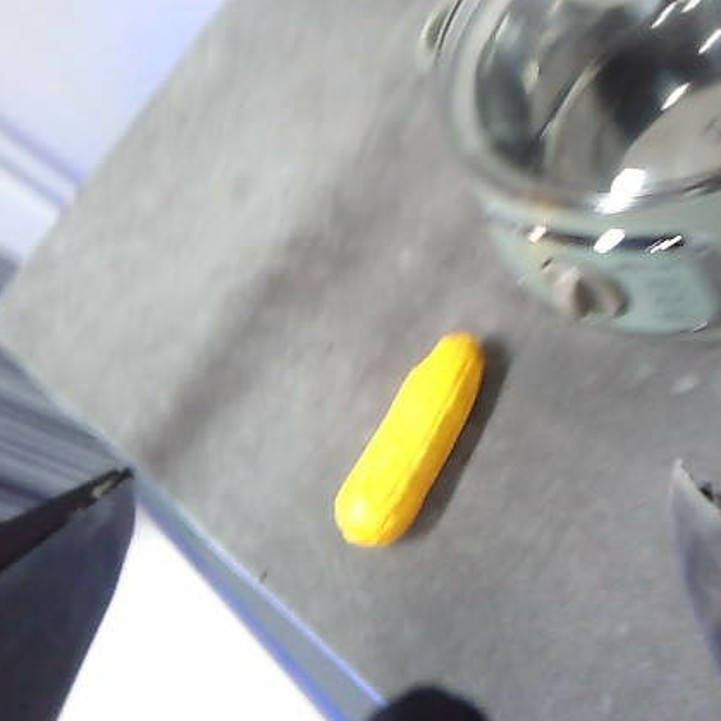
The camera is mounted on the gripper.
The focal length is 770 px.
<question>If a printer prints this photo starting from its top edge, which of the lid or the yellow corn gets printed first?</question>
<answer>the lid</answer>
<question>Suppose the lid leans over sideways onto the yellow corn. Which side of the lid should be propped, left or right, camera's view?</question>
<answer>left</answer>
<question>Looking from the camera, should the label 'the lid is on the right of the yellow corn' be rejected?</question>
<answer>no</answer>
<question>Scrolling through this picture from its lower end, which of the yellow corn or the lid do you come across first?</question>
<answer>the yellow corn</answer>
